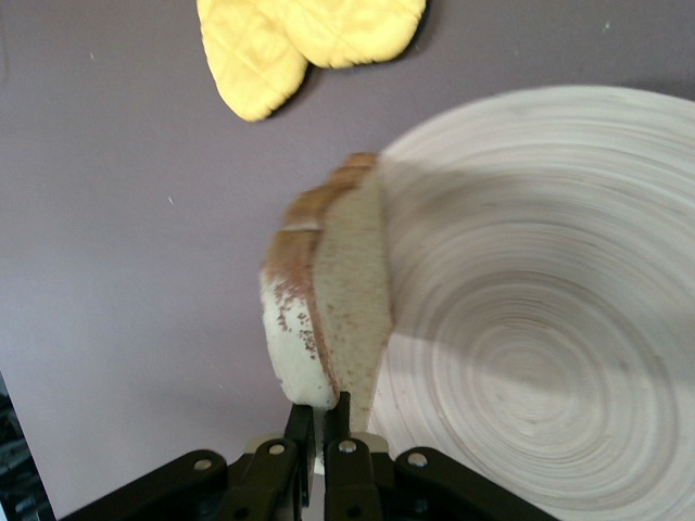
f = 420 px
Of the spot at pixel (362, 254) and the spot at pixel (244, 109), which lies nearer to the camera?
spot at pixel (362, 254)
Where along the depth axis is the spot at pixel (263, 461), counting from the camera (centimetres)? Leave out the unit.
11.2
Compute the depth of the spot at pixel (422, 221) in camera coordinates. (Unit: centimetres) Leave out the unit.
24.9
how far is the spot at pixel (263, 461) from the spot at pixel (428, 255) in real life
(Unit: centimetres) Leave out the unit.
17.3
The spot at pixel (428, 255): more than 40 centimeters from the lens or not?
No
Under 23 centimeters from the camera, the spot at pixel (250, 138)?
No
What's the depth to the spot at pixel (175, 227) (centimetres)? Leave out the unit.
43.4
